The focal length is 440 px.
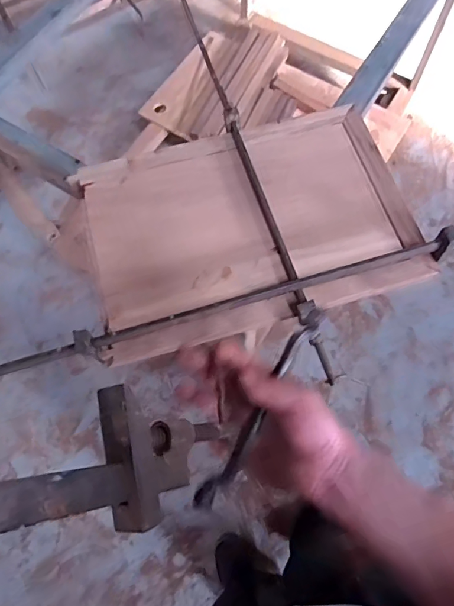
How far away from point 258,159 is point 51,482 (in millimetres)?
608

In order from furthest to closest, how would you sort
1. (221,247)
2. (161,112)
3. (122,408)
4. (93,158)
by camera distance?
(93,158), (161,112), (221,247), (122,408)

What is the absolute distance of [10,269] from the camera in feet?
4.782

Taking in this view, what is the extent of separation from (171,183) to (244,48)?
1.048 meters

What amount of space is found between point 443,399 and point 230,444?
1.161 m

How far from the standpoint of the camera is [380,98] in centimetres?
150.7

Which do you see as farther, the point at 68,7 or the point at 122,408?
the point at 68,7

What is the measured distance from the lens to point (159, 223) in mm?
713

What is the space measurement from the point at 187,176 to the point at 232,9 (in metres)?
1.524

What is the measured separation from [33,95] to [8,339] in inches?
39.90

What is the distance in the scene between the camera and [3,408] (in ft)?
4.558

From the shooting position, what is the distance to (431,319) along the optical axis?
4.424 ft

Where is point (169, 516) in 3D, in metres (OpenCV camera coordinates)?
(-0.163, 0.601, 1.236)

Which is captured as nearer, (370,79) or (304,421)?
(304,421)

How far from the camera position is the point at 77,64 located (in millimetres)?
1793

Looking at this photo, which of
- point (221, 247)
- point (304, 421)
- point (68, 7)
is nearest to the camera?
point (304, 421)

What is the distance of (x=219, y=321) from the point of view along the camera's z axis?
25.17 inches

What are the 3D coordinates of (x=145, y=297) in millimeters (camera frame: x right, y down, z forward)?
(-123, -8, 657)

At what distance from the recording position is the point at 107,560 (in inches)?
48.32

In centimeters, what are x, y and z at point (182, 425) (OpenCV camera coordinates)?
(-3.0, 8.2, 29.1)

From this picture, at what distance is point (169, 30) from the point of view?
174.3cm

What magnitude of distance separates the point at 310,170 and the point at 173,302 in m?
0.315

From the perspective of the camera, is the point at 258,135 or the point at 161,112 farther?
the point at 161,112
